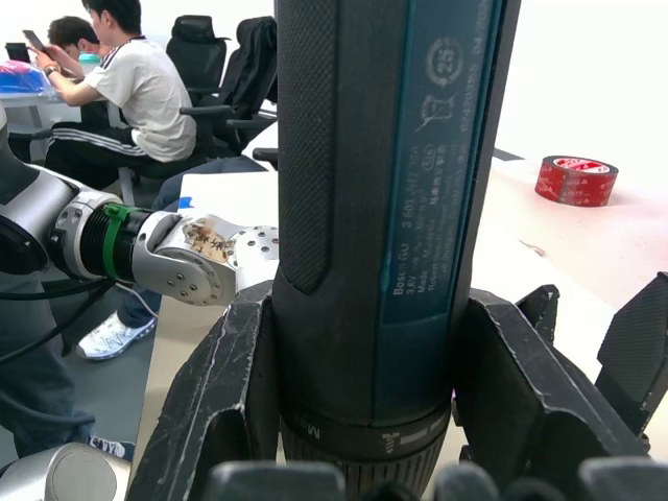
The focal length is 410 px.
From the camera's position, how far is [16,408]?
81.6 cm

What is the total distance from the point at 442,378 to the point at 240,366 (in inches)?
1.49

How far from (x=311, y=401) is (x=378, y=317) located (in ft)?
0.08

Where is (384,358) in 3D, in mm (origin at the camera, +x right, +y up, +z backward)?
(8, -18, -67)

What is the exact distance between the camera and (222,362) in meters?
0.06

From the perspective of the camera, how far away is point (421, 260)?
62mm

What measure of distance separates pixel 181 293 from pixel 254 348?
0.26 meters

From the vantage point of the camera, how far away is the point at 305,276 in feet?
0.22

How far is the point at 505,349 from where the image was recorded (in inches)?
2.52

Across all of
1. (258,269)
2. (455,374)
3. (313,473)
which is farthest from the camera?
(258,269)

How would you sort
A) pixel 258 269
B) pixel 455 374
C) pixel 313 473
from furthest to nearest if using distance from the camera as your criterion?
1. pixel 258 269
2. pixel 455 374
3. pixel 313 473

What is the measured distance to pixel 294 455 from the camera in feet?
0.28

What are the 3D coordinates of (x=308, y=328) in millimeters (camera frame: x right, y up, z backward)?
(-5, -14, -69)

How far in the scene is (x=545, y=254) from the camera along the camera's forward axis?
45.9cm

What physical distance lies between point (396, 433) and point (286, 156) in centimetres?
5.2

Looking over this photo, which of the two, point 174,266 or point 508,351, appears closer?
point 508,351

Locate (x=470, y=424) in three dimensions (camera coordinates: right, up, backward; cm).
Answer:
(2.4, -3.3, -7.6)

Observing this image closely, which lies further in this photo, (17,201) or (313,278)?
(17,201)

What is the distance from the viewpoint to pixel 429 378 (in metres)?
0.07

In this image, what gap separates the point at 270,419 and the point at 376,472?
24mm

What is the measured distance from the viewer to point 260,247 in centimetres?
28.2

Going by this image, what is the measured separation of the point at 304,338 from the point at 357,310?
1.3 centimetres
